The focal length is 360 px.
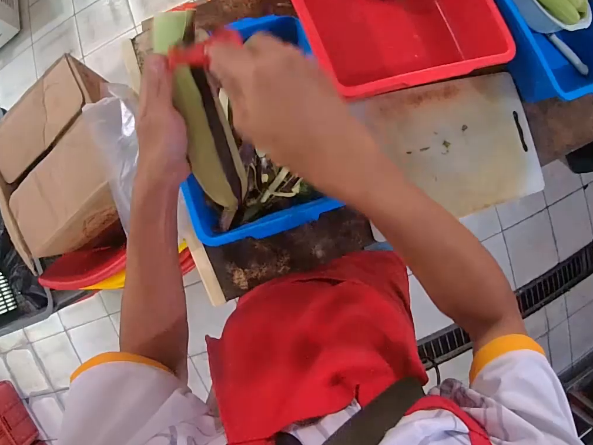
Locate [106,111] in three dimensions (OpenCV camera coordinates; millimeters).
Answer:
(-278, -165, 462)

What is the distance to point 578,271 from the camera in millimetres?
1512

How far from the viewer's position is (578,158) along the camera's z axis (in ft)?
4.69

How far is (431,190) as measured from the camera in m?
0.57

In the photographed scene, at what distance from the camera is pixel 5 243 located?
964 mm

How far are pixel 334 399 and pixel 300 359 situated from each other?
5.5cm

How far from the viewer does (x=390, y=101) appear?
0.55 meters

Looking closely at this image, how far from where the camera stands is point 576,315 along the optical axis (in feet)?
4.92

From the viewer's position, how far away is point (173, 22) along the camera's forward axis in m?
0.27

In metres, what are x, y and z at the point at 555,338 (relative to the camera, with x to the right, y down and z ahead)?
(1.403, 0.617, 1.511)

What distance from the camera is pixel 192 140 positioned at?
0.32 m

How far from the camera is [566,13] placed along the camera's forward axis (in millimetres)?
439

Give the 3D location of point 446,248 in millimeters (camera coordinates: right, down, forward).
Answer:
(117, 20, 266)

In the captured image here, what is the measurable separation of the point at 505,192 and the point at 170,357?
59.0 centimetres
